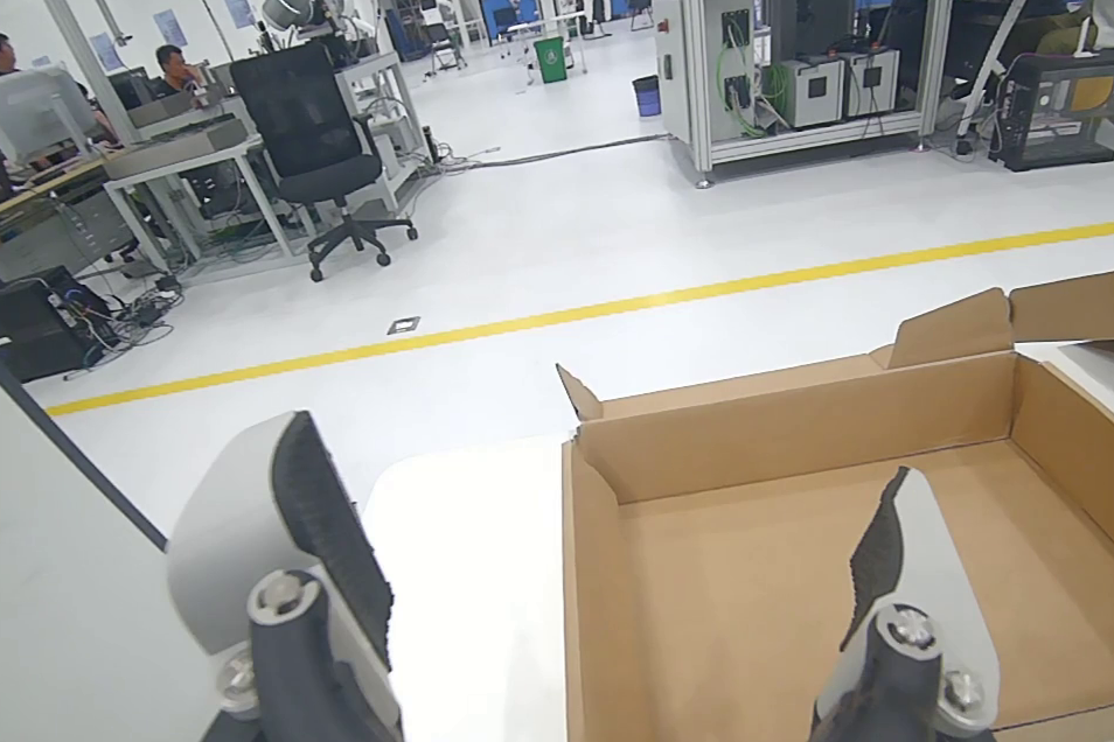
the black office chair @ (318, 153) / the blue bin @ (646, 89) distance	237.7 cm.
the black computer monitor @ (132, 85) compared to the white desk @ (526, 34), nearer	The black computer monitor.
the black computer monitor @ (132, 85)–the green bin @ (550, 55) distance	361.7 cm.
